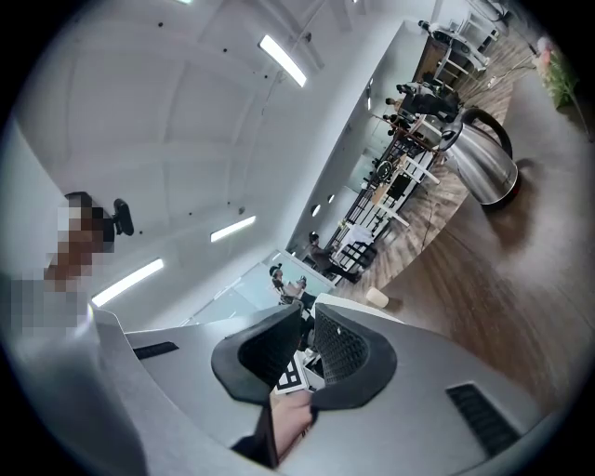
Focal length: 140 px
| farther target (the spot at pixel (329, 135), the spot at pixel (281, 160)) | The spot at pixel (281, 160) |
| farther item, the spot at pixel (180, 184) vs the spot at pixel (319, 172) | The spot at pixel (319, 172) |
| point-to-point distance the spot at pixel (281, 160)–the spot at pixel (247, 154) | 3.0 feet |
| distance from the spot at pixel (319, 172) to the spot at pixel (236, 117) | 7.6 feet |
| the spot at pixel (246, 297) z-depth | 10.0 feet |
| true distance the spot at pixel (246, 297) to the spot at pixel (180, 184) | 9.0 feet |
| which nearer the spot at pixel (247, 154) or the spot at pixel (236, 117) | The spot at pixel (236, 117) |
